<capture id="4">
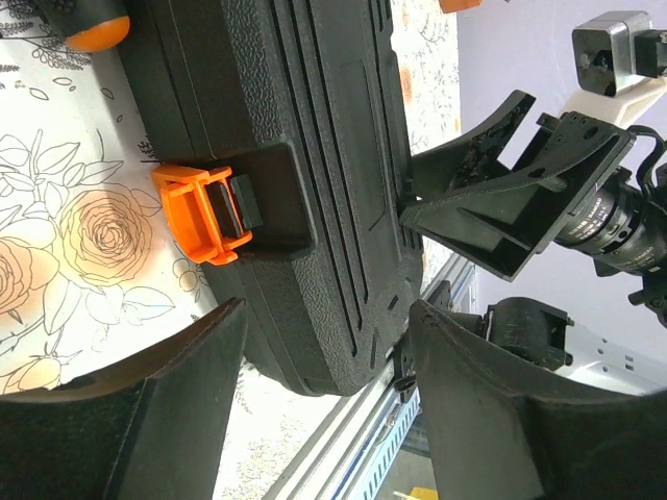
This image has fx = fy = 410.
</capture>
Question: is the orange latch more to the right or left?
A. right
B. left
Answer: B.

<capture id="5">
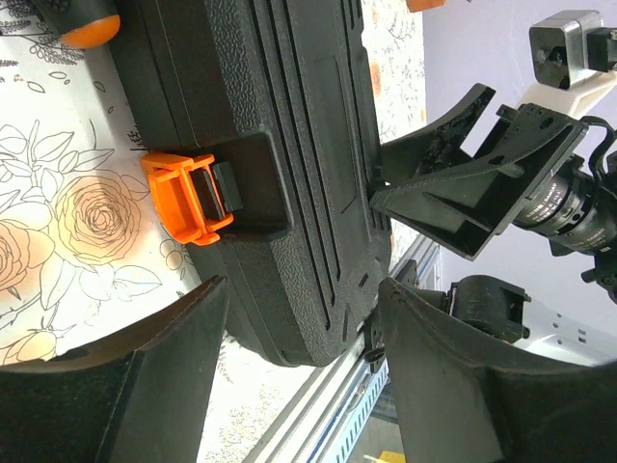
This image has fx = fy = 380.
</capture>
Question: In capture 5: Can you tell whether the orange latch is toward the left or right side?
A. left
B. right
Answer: A.

